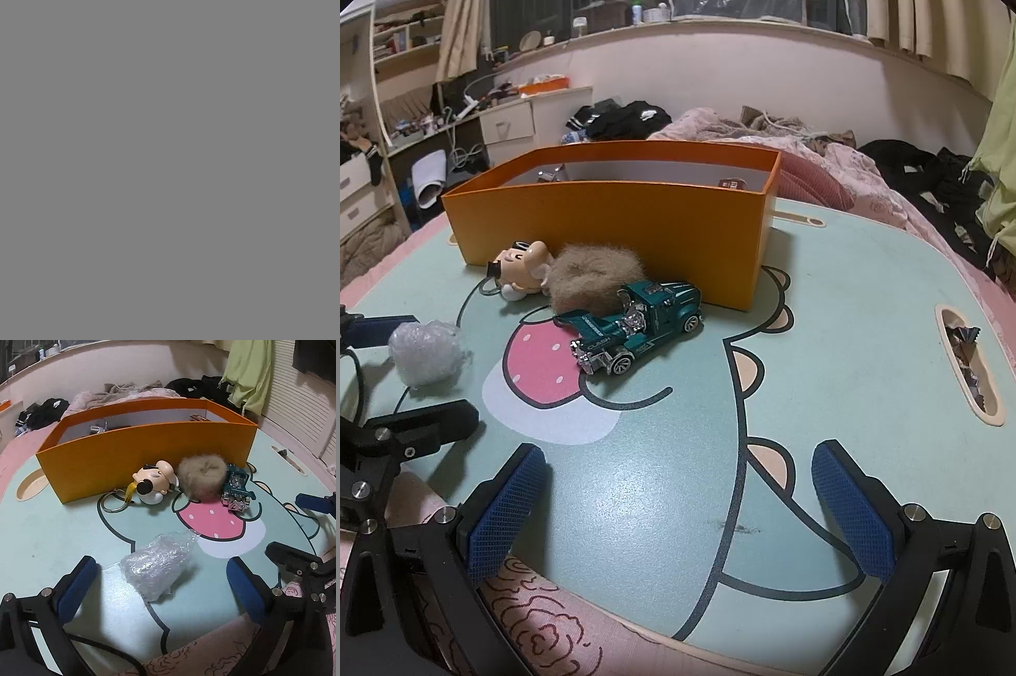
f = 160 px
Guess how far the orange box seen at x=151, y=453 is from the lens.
0.142 m.
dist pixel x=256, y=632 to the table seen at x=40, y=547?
0.195 m.
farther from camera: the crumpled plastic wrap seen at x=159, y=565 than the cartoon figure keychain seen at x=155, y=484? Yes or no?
No.
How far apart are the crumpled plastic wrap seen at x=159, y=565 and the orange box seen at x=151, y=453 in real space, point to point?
0.101 m.
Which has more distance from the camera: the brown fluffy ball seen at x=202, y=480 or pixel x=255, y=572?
The brown fluffy ball seen at x=202, y=480.
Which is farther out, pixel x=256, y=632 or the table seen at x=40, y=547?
The table seen at x=40, y=547.
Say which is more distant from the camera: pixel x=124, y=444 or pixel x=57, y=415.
Pixel x=57, y=415.
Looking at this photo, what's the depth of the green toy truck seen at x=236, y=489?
0.142 m.
